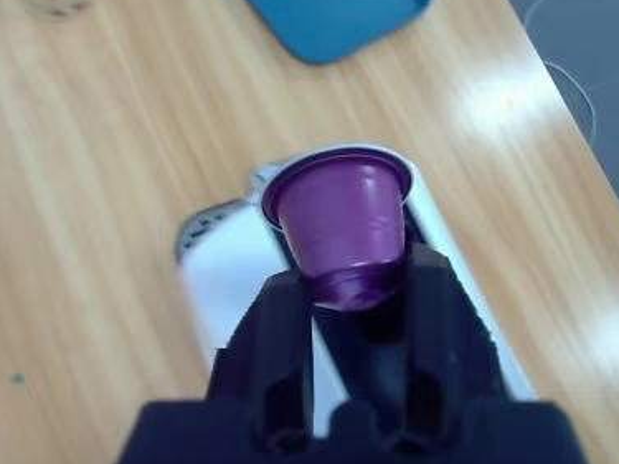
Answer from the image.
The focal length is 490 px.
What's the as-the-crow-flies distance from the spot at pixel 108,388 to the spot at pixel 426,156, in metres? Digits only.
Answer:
0.312
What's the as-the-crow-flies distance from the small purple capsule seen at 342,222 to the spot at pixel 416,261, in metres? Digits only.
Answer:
0.018
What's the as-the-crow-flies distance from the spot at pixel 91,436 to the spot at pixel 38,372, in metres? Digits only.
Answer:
0.053
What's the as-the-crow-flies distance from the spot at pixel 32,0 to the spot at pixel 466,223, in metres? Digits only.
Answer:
0.384
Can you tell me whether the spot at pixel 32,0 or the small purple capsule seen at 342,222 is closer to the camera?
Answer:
small purple capsule seen at 342,222
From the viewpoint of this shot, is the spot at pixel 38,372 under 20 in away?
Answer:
yes
